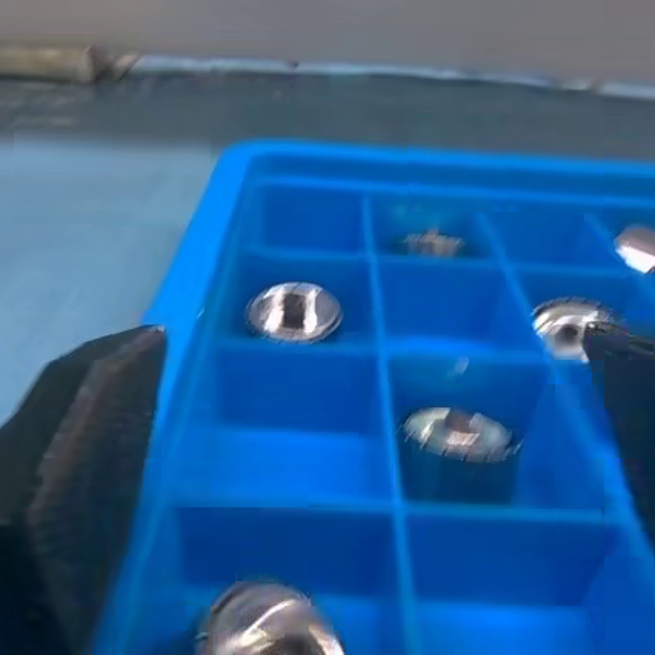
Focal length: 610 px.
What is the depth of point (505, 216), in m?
0.284
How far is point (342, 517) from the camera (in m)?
0.136
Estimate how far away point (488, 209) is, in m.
0.285
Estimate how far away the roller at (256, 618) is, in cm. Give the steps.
Real size ≈ 2.4 cm
Opposite edges: (203, 618), (323, 618)
Apparent size = 323 - 203 = 120 px
Depth = focal length · real size / apparent size = 610 · 2.4 / 120 = 12.2 cm
